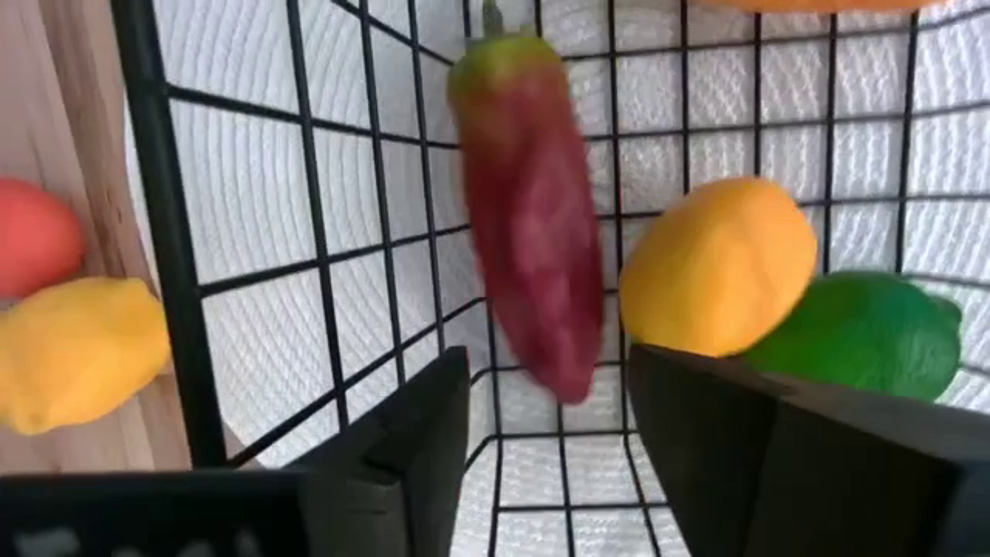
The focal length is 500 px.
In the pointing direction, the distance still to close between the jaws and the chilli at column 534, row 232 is 0.053 m.
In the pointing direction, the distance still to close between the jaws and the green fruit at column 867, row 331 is 0.040 m.
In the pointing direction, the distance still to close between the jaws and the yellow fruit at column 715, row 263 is 0.044 m.
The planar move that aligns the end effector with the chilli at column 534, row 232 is 0.002 m left and 0.015 m up.
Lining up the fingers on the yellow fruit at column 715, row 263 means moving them 0.051 m right and 0.009 m up.
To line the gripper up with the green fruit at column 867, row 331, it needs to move 0.099 m right.
